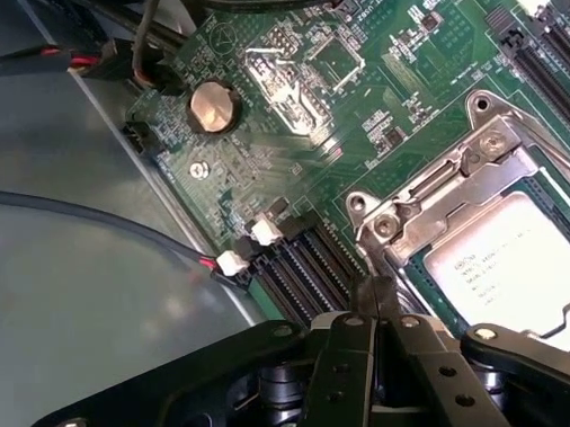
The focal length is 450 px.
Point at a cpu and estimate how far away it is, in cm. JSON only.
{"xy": [519, 263], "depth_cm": 14.3}
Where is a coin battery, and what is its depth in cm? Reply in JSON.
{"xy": [213, 107], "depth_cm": 17.6}
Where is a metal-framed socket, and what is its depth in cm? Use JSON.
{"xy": [422, 201], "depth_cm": 15.3}
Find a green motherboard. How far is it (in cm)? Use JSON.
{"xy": [350, 54], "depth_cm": 16.1}
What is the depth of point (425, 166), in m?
0.156
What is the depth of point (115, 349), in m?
0.130
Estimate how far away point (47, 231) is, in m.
0.137
